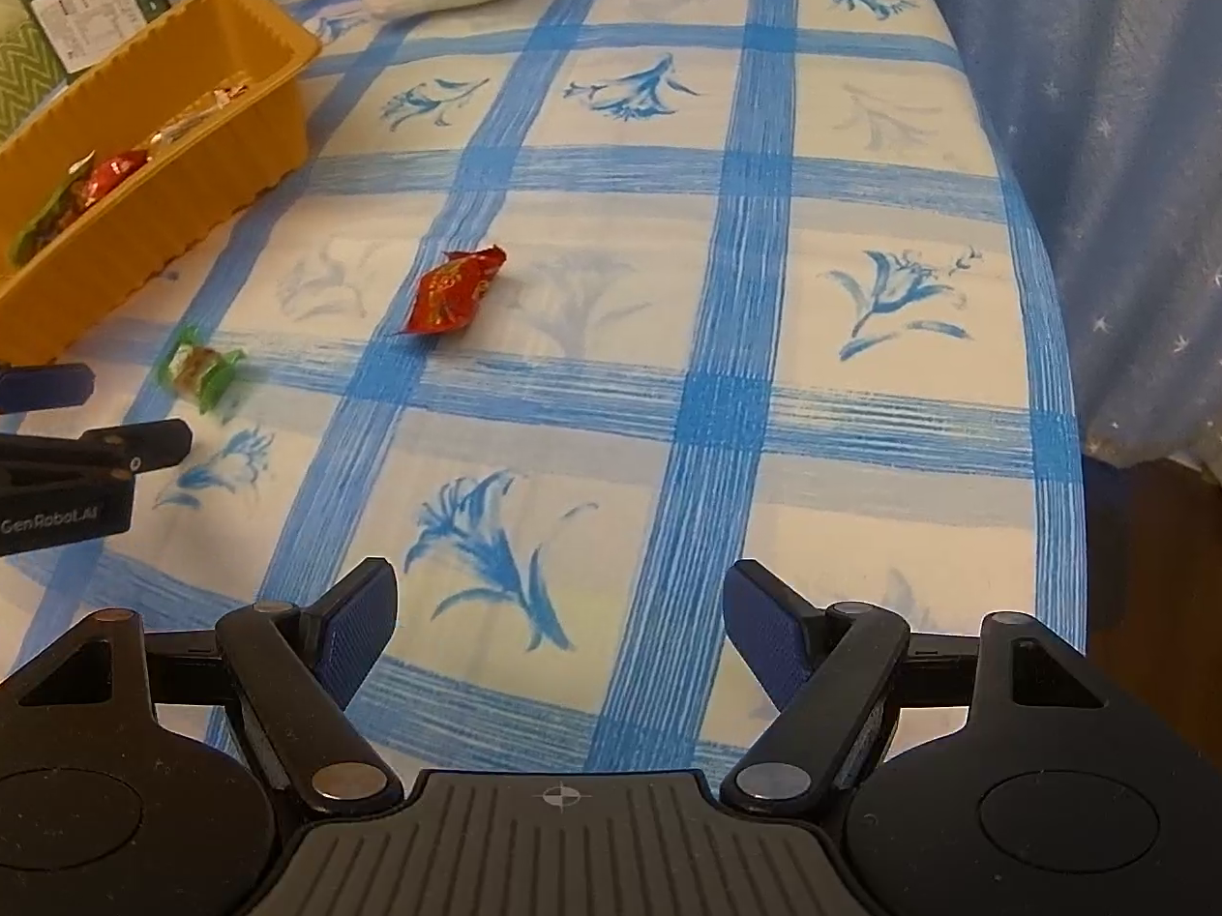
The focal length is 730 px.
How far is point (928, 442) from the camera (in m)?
0.202
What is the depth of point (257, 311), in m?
0.302
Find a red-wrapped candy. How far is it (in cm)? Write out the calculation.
Pixel: (446, 300)
Opposite edges: (424, 274), (478, 304)
Size in pixels = √((478 − 424)² + (304 − 274)²) = 62 px
Physical size ≈ 2.3 cm
Depth = focal length × physical size ÷ size in pixels = 730 × 2.3 ÷ 62 = 27.1 cm
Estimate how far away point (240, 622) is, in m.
0.087
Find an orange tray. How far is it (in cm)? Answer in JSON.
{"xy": [225, 33], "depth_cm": 41.0}
